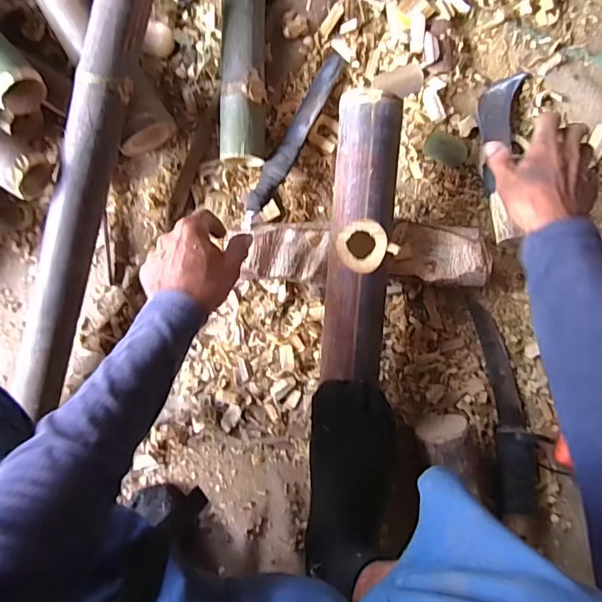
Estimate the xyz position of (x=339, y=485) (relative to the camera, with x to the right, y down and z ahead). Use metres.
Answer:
(0.040, 0.185, 0.494)

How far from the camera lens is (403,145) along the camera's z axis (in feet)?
1.999

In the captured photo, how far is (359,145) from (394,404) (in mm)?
338

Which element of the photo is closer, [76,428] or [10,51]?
[76,428]

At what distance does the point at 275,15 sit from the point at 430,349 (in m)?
0.485

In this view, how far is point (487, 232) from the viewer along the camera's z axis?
609mm

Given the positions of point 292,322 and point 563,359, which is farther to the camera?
point 292,322

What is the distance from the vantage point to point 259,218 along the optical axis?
1.987 feet

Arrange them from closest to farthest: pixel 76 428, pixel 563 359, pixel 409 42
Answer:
pixel 76 428 → pixel 563 359 → pixel 409 42

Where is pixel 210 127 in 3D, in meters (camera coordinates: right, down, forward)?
(-0.122, -0.236, 0.604)

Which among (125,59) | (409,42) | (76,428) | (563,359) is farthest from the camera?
(409,42)

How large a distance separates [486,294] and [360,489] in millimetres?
300

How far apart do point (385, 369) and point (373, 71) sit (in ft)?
1.304

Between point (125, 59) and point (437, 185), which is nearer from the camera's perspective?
point (125, 59)

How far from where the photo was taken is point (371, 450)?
51.2 centimetres

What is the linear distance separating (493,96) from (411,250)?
24.1cm

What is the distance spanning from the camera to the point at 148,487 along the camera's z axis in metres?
0.641

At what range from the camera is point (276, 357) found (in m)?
0.630

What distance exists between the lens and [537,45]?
0.590 metres

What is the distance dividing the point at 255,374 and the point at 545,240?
15.15 inches

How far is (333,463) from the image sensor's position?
50.0cm

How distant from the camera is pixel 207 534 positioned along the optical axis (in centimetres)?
64.1

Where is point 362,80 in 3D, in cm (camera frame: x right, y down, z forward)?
(8.3, -29.7, 59.5)
